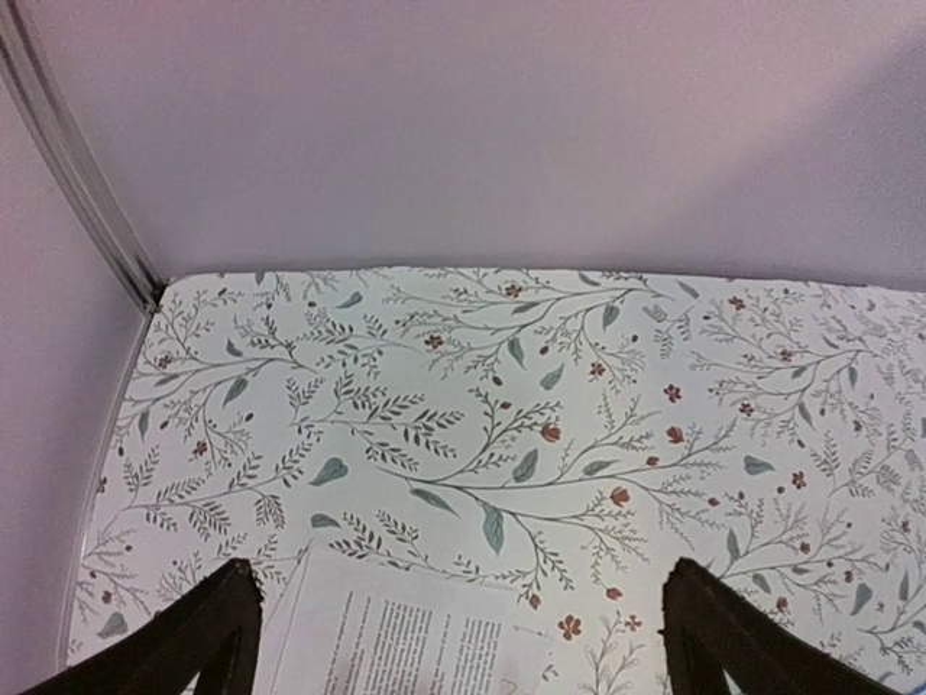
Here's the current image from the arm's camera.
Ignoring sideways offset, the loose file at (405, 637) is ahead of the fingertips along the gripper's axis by 12 centimetres.
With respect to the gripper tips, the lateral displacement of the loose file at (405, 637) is 4 centimetres to the left.
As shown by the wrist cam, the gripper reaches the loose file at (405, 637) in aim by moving down.
